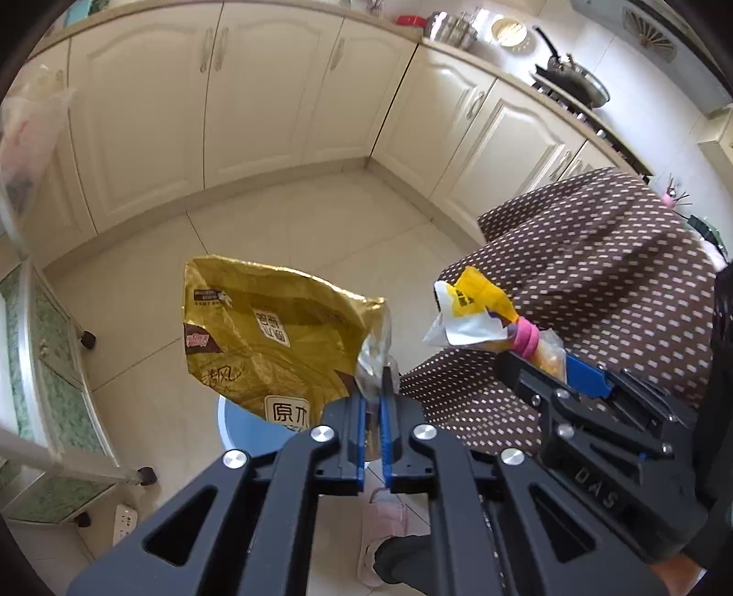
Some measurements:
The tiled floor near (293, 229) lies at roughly 37.0 in from the camera.
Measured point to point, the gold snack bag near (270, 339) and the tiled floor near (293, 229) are 35.0 in apart.
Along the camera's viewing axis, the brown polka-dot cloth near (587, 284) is 7.5 in out.
